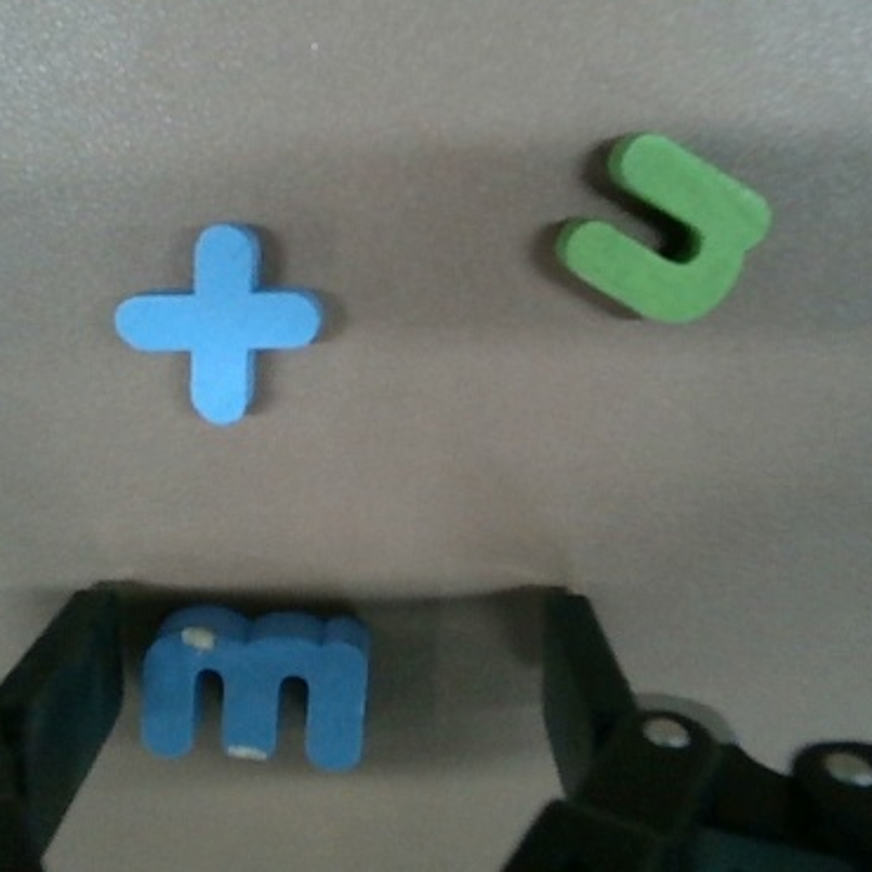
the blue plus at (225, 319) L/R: Left.
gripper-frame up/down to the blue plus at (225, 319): Up 6 cm.
